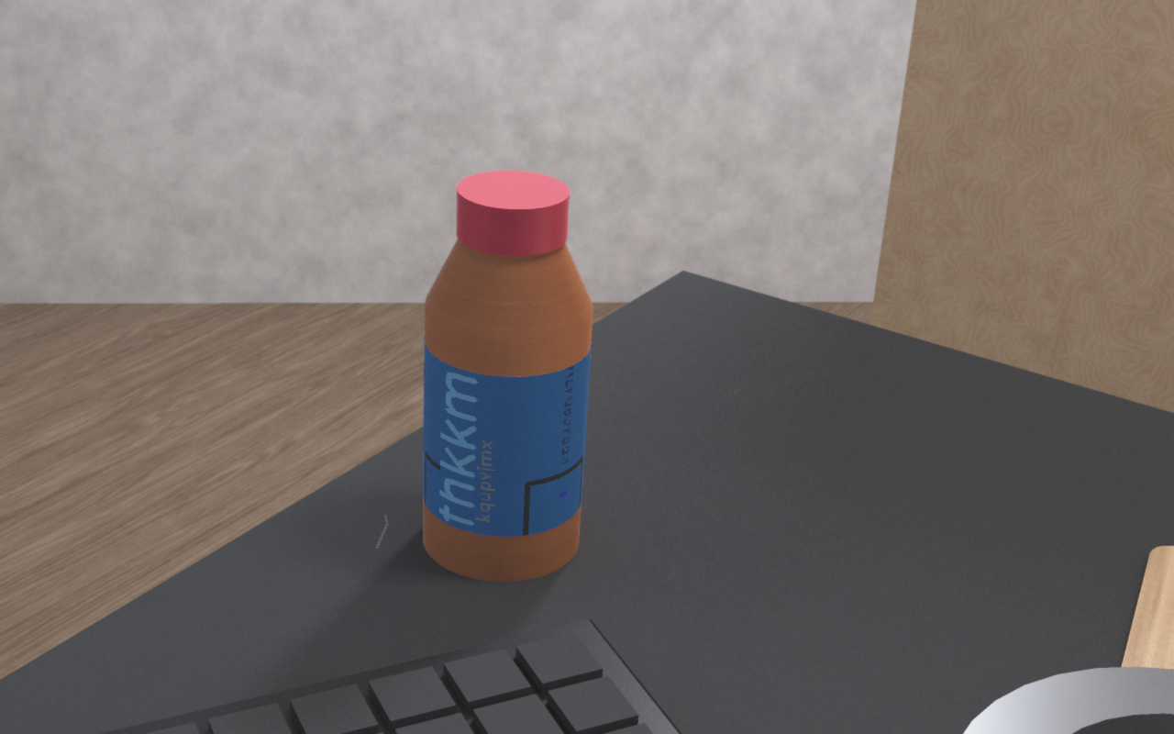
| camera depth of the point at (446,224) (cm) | 273.4 |
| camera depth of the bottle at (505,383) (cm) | 42.8 |
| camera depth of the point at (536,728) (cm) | 36.9 |
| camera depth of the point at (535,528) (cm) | 45.1 |
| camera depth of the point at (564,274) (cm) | 43.1 |
